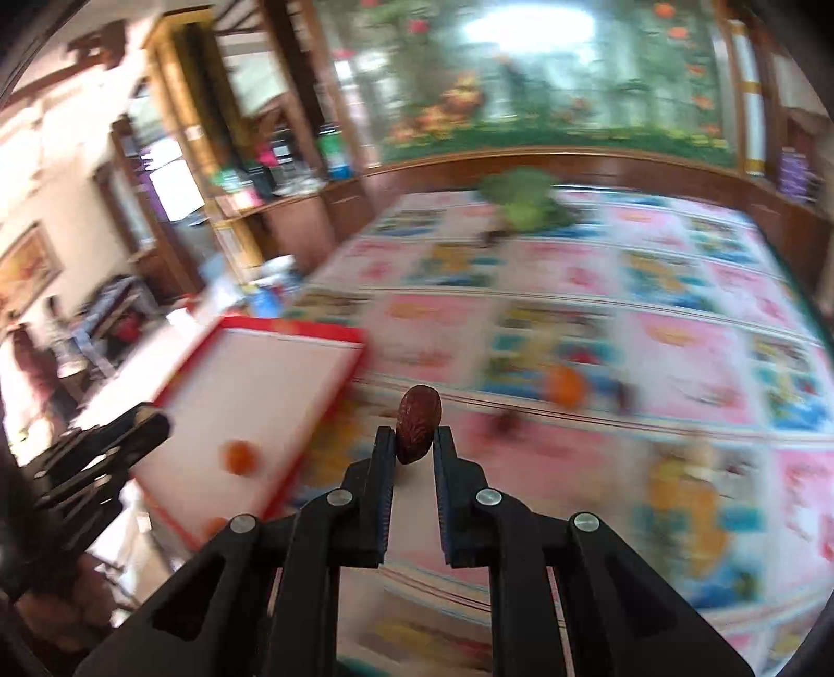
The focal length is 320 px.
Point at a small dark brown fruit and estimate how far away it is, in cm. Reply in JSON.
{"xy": [421, 410], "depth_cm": 12.5}
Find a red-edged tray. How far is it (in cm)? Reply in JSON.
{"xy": [259, 381], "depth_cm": 33.6}
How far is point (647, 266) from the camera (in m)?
0.325
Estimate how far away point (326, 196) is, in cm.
139.2
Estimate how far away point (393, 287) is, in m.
0.428
